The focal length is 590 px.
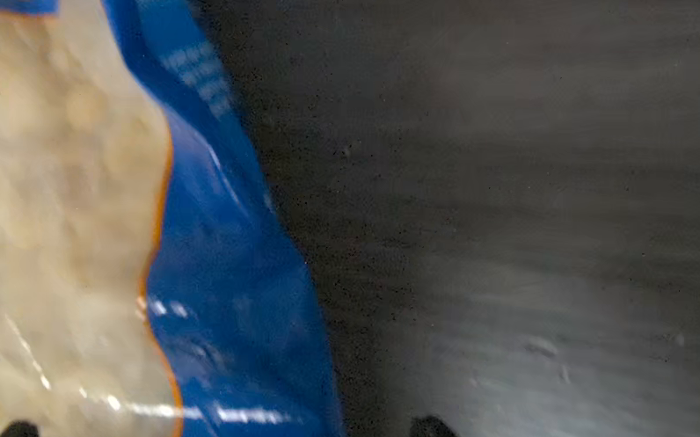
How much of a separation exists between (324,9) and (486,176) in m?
0.056

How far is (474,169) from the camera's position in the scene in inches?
5.56

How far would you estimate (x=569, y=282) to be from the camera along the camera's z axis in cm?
13.7

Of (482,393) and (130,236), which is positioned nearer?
(130,236)

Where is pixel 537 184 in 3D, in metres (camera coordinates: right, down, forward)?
(0.038, -0.008, 0.136)

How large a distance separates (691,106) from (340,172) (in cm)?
7.3

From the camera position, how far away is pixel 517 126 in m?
0.136

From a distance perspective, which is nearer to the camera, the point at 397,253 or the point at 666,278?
the point at 666,278

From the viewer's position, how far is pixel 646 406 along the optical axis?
135 millimetres

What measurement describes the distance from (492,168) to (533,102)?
0.016 meters

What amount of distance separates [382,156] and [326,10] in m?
0.038

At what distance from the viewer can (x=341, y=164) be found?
15.5 centimetres

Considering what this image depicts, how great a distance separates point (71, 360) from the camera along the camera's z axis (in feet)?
0.438

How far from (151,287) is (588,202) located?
3.52 inches

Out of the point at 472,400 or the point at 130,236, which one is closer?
the point at 130,236

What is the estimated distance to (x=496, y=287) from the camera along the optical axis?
143 mm

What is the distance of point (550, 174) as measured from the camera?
13.5 centimetres

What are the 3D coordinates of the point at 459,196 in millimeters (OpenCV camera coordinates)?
(23, -6, 144)

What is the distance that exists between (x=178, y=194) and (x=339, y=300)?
5.9 centimetres

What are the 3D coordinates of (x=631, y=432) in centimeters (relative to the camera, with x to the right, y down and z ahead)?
(5.2, 3.7, 13.7)

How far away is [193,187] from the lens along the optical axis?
0.374 ft
